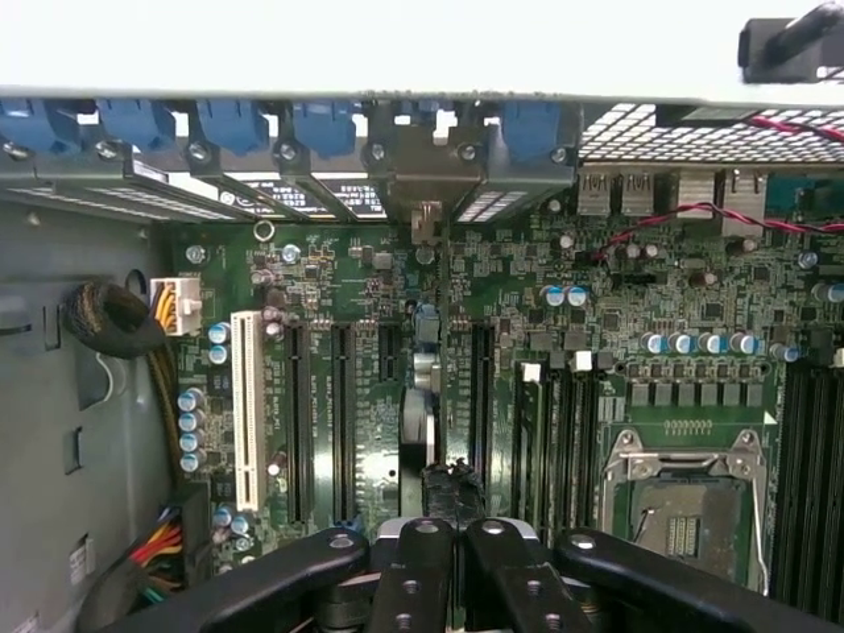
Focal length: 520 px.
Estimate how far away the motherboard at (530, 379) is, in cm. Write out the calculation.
Real span ≈ 27.6 cm
Endpoints: (180, 366), (792, 389)
Span in the image = sqrt((792 - 180)^2 + (389 - 366)^2) = 612 px
Depth = focal length * real span / span in the image = 520 * 27.6 / 612 = 23.5 cm
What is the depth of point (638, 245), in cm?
22.6
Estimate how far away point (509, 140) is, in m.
0.109
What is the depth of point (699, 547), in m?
0.239
